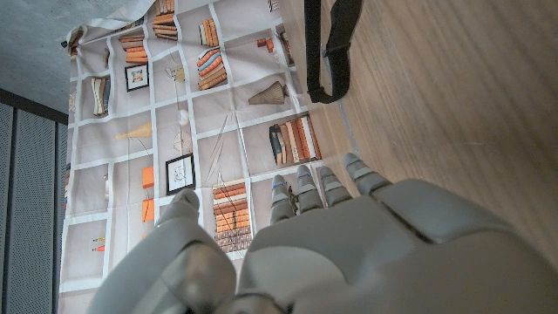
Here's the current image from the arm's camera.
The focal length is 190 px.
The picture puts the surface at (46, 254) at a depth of 107.7 centimeters.
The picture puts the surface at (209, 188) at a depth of 59.5 centimeters.
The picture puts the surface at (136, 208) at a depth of 60.7 centimeters.
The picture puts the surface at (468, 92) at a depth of 11.5 centimeters.
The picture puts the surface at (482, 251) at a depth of 4.7 centimeters.
